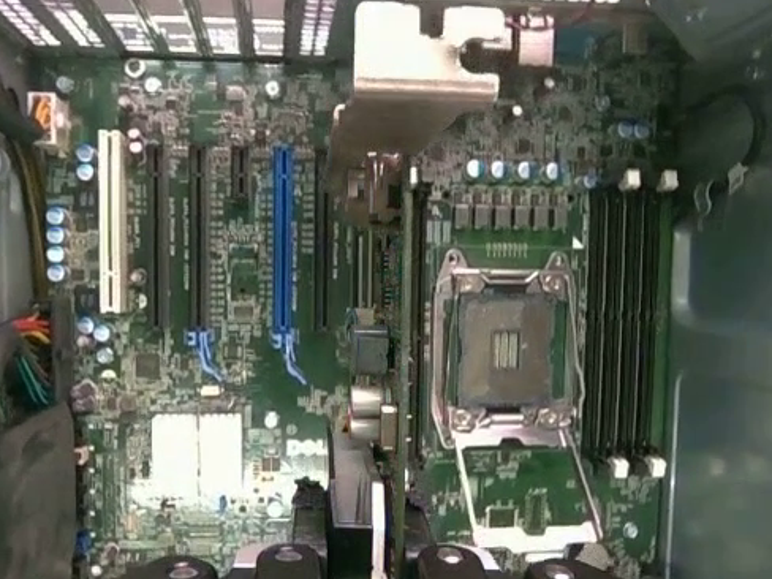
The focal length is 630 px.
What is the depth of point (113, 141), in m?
0.290
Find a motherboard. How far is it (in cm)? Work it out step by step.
Pixel: (239, 307)
Endpoints: (76, 309), (663, 305)
Apparent size = √((663 − 76)² + (309 − 305)²) = 587 px
Actual size ≈ 30.1 cm
Distance = focal length × actual size / apparent size = 630 × 30.1 / 587 = 32.3 cm
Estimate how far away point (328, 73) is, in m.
0.310
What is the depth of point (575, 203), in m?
0.324
